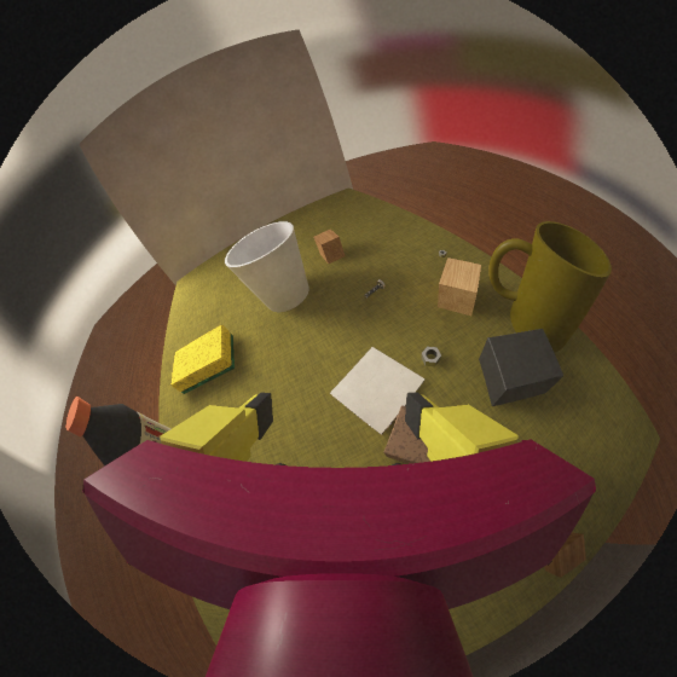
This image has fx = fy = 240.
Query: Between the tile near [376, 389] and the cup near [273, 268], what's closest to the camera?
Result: The tile
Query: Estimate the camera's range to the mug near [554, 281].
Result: 12.4 cm
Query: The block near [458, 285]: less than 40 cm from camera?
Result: Yes
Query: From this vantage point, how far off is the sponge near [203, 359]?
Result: 25.6 cm
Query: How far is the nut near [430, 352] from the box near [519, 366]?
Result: 8.5 cm
